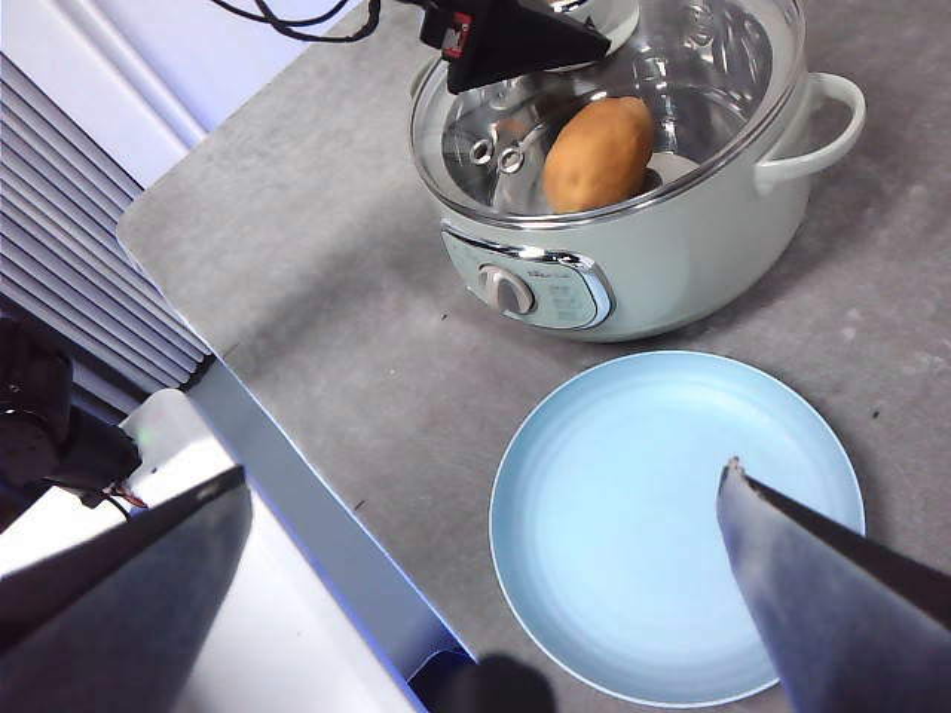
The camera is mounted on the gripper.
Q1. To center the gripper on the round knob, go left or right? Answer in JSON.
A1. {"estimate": "right"}

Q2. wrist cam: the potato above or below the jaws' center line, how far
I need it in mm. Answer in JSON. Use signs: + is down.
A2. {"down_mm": -32}

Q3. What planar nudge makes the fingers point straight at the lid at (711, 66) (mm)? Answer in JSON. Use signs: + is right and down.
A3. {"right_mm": 153, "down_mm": -90}

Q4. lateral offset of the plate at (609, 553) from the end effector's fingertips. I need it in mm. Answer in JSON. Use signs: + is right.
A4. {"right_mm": 71}

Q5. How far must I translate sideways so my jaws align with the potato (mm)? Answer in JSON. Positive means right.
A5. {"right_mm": 69}

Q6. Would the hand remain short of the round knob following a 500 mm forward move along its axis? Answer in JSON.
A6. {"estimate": false}

